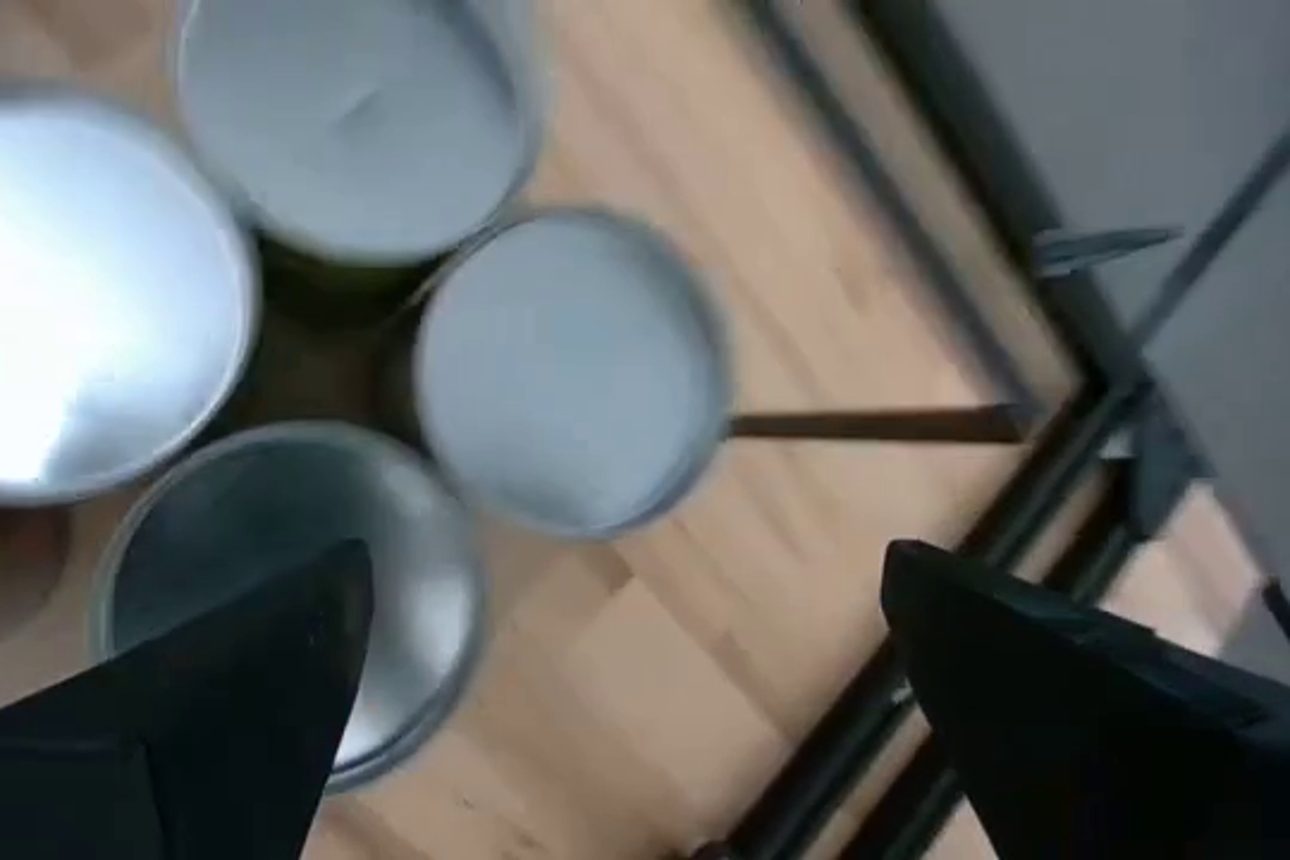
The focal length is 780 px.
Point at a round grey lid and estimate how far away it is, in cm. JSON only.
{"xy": [34, 273], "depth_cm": 12.9}
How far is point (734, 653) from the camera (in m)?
0.334
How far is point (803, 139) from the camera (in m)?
0.350
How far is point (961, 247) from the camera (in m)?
0.381
